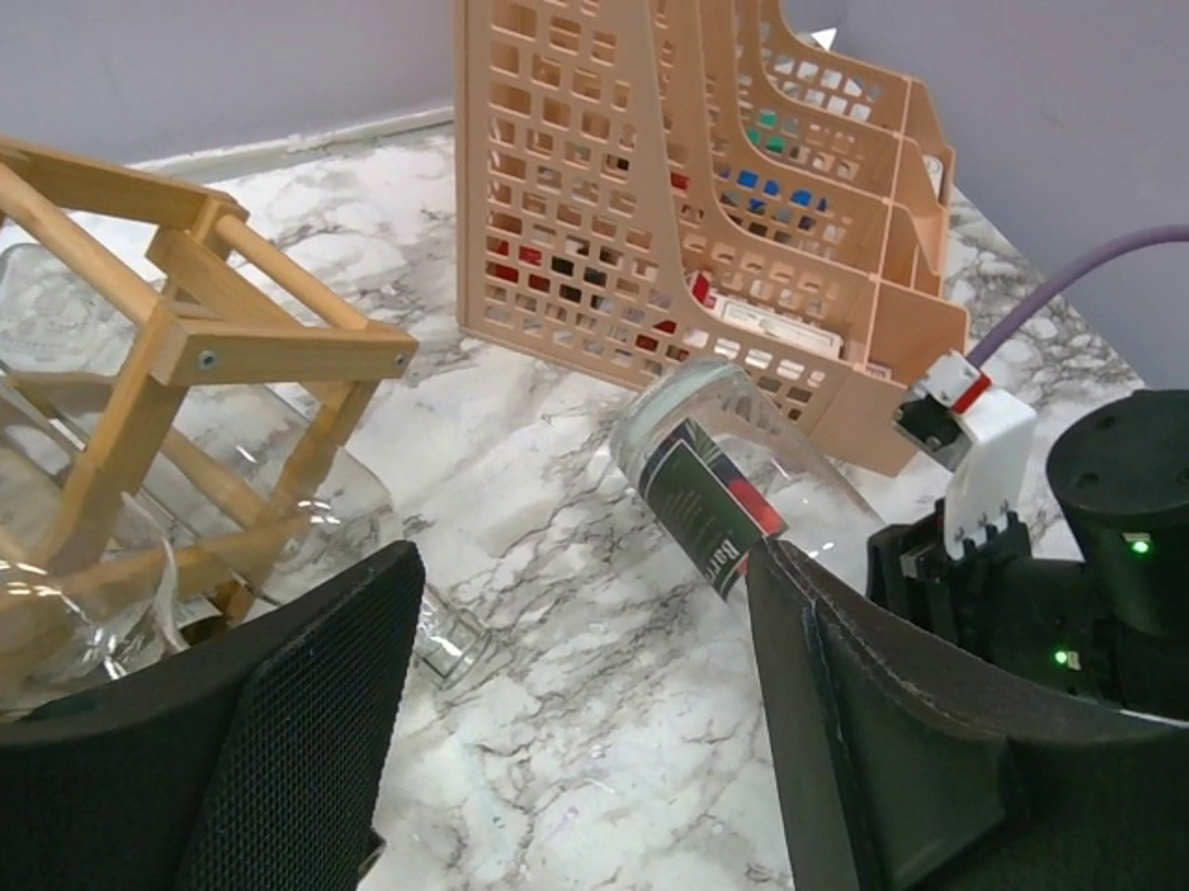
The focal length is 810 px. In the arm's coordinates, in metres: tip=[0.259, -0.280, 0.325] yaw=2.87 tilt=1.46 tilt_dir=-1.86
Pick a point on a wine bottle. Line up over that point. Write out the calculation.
Wine bottle: at (710, 492)
Spot straight below the gripper: (500, 828)
Error right in the image: about 0.089 m
Error up in the image: about 0.140 m
Image right, in the arm's axes = (cos(yaw), sin(yaw)) = (cos(2.87), sin(2.87)) = (-0.963, 0.268)
Image up, in the arm's axes = (-sin(yaw), cos(yaw)) = (-0.268, -0.963)
Move = error right * image right + error up * image up = 0.089 * (-0.963, 0.268) + 0.140 * (-0.268, -0.963) = (-0.123, -0.111) m
Target = tip + move = (0.259, -0.280) + (-0.123, -0.111) = (0.136, -0.391) m
Length of the move = sqrt((-0.123)^2 + (-0.111)^2) = 0.166 m
Lined up to begin with (within 0.02 m)? 0.166 >= 0.02, so no
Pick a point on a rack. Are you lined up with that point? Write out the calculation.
Rack: at (179, 336)
Spot straight below the gripper: (500, 828)
Error right in the image: about -0.115 m
Error up in the image: about 0.097 m
Image right, in the arm's axes = (cos(yaw), sin(yaw)) = (cos(2.87), sin(2.87)) = (-0.963, 0.268)
Image up, in the arm's axes = (-sin(yaw), cos(yaw)) = (-0.268, -0.963)
Move = error right * image right + error up * image up = -0.115 * (-0.963, 0.268) + 0.097 * (-0.268, -0.963) = (0.085, -0.124) m
Target = tip + move = (0.259, -0.280) + (0.085, -0.124) = (0.344, -0.404) m
Length of the move = sqrt(0.085^2 + (-0.124)^2) = 0.150 m
Lined up (within 0.02 m)? 0.150 >= 0.02, so no
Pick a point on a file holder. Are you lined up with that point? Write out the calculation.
File holder: at (701, 205)
Spot straight below the gripper: (500, 828)
Error right in the image: about 0.095 m
Error up in the image: about 0.350 m
Image right, in the arm's axes = (cos(yaw), sin(yaw)) = (cos(2.87), sin(2.87)) = (-0.963, 0.268)
Image up, in the arm's axes = (-sin(yaw), cos(yaw)) = (-0.268, -0.963)
Move = error right * image right + error up * image up = 0.095 * (-0.963, 0.268) + 0.350 * (-0.268, -0.963) = (-0.185, -0.312) m
Target = tip + move = (0.259, -0.280) + (-0.185, -0.312) = (0.074, -0.592) m
Length of the move = sqrt((-0.185)^2 + (-0.312)^2) = 0.363 m
Lined up (within 0.02 m)? 0.363 >= 0.02, so no
